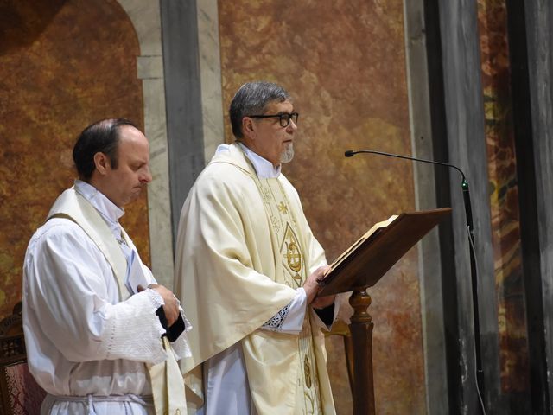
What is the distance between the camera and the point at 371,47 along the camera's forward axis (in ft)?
39.8

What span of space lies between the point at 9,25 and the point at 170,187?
1411 mm

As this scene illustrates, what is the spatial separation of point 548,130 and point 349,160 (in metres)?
1.38

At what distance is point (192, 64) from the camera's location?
11.0 metres

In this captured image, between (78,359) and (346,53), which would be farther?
(346,53)

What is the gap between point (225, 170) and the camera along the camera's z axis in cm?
813

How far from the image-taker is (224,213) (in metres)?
7.82

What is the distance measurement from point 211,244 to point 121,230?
4.44 ft

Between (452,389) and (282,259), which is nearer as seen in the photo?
(282,259)

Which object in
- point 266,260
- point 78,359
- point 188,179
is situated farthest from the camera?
point 188,179

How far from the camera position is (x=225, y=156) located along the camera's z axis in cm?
831

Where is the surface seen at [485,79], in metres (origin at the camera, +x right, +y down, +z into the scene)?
(1.47, -0.90, 12.34)

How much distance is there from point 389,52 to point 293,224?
3.99 meters

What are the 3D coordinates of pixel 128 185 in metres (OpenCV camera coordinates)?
(-0.51, -0.08, 6.05)

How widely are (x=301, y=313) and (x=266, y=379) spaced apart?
0.33m

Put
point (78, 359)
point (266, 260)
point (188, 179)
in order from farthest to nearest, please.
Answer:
point (188, 179)
point (266, 260)
point (78, 359)

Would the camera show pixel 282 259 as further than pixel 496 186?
No

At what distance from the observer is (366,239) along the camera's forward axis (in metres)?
6.77

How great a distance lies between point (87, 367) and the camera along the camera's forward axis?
5.59m

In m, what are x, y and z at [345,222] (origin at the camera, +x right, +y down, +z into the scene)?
(0.46, 0.10, 11.85)

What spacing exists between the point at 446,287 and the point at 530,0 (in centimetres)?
206

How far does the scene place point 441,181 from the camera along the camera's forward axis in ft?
39.7

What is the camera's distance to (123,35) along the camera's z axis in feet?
35.6
